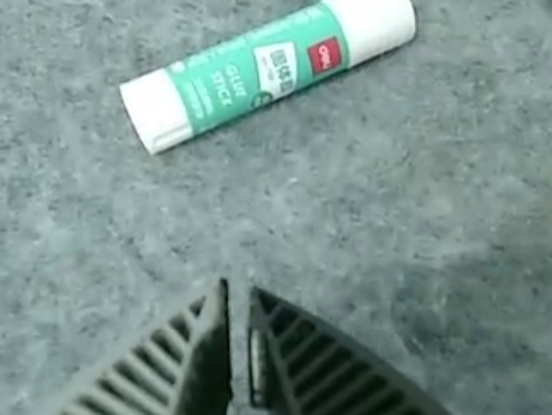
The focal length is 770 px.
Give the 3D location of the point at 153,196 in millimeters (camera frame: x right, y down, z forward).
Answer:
(-32, -3, 202)

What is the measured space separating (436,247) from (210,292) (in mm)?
83

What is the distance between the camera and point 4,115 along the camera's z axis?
0.221 meters

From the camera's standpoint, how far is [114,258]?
0.195m

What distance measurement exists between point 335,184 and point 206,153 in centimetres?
3.5

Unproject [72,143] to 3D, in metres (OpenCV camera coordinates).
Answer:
(-0.055, -0.018, 0.214)

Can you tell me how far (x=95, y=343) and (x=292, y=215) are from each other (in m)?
0.057

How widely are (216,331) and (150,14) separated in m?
0.142

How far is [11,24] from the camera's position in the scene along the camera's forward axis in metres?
0.237

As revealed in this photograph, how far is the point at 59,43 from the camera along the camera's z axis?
232 millimetres

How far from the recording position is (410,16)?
0.701 feet

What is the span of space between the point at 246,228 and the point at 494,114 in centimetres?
7.5

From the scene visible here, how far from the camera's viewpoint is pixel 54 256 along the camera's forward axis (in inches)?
7.80

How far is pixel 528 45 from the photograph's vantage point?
216mm

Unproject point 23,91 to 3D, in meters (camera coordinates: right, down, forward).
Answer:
(-0.072, -0.033, 0.224)

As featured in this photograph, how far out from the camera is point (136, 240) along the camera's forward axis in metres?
0.196

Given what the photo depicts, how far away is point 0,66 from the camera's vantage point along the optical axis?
0.230 metres

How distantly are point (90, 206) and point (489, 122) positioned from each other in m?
0.108
